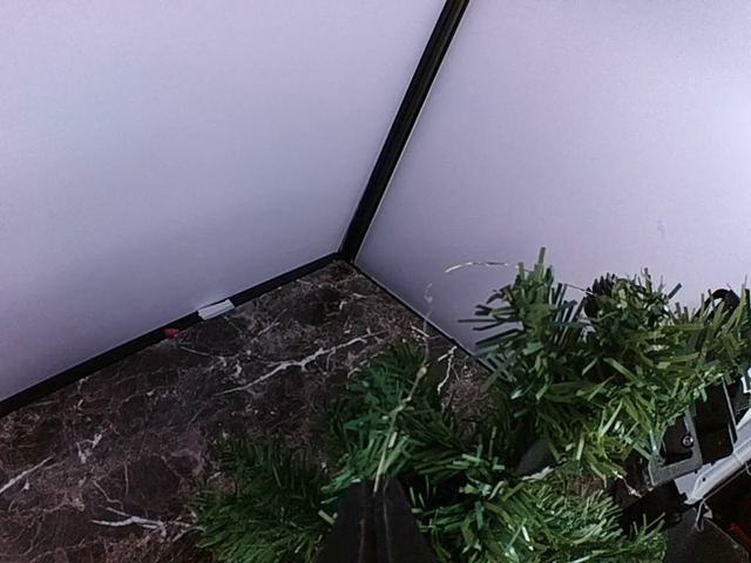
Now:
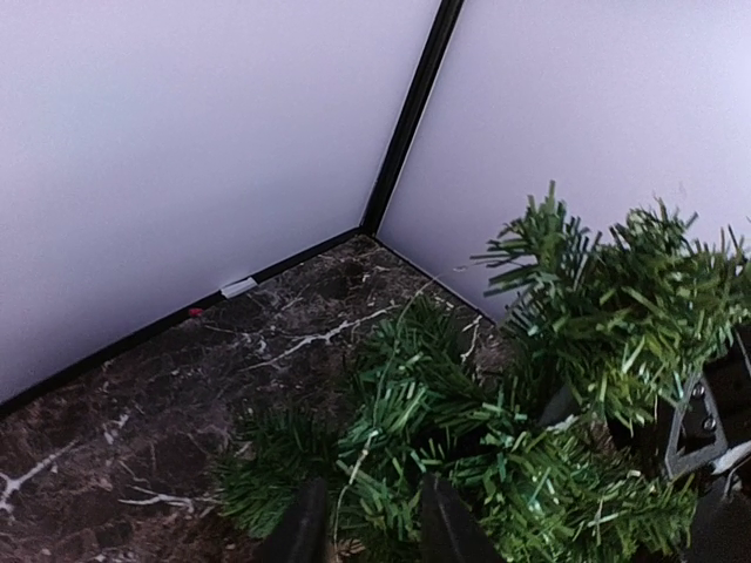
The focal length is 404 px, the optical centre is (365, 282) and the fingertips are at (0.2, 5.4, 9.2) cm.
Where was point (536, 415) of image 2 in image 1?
[513, 464]
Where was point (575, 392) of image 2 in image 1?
[552, 448]
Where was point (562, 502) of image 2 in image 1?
[537, 549]
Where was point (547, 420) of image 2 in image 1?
[524, 470]
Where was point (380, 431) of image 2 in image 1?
[362, 478]
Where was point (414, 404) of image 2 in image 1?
[396, 452]
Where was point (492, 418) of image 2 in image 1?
[470, 467]
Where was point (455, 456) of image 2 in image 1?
[435, 505]
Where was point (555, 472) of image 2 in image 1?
[531, 521]
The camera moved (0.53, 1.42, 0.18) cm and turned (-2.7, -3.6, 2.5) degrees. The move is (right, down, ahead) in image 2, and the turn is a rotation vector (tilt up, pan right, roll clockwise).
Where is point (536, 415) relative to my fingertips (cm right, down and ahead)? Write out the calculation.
Match in image 1: (513, 464)
Lens distortion: too large to triangulate
Depth ~ 14.6 cm
Right of the camera ~ 6.9 cm
Down from the camera ~ 5.3 cm
From the fingertips = (right, down, depth) - fingertips = (6.9, 5.3, 14.6) - (0.2, 5.4, 9.2) = (6.7, -0.1, 5.4) cm
Would closing now pinch that exact spot? no
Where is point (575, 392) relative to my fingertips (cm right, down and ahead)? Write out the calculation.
Match in image 1: (552, 448)
Lens distortion: too large to triangulate
Depth ~ 11.6 cm
Right of the camera ~ 6.9 cm
Down from the camera ~ 3.6 cm
From the fingertips = (right, down, depth) - fingertips = (6.9, 3.6, 11.6) - (0.2, 5.4, 9.2) = (6.7, -1.8, 2.4) cm
Would closing now pinch that exact spot? no
